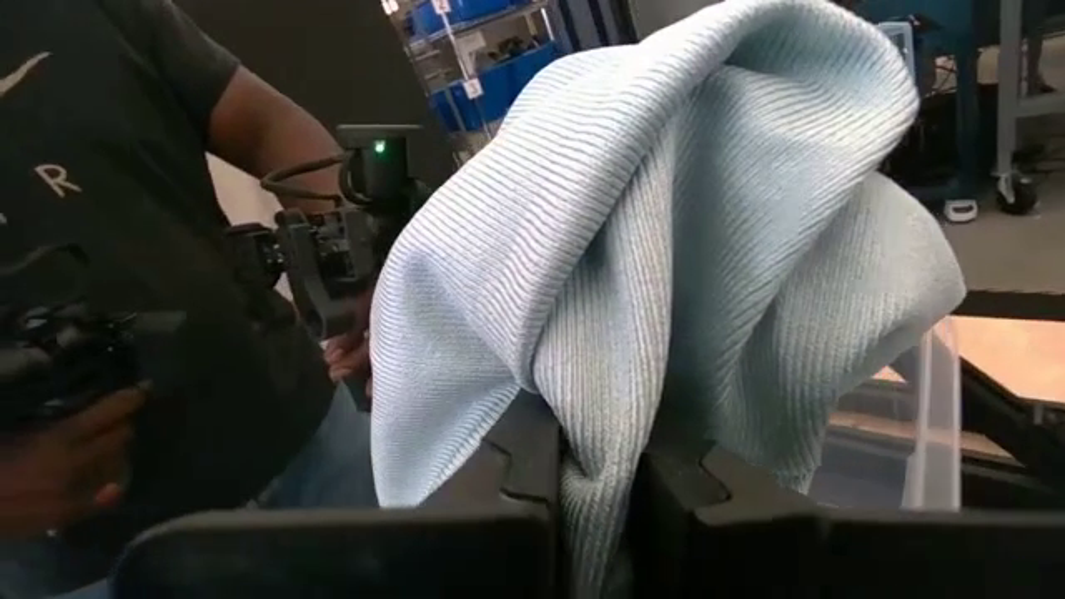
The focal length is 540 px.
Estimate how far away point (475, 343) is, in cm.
10.4
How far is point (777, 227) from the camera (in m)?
0.089
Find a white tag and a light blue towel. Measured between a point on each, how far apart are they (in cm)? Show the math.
White tag: pixel (471, 84), depth ≈ 326.0 cm
Light blue towel: pixel (668, 263), depth ≈ 8.5 cm
Gap in the image plane ≈ 138.7 cm
Depth gap = 326.0 - 8.5 = 317.5 cm
Total distance = sqrt(gap in the image plane^2 + depth gap^2) = sqrt(138.7^2 + 317.5^2) = 346.5 cm
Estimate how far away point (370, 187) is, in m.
0.447
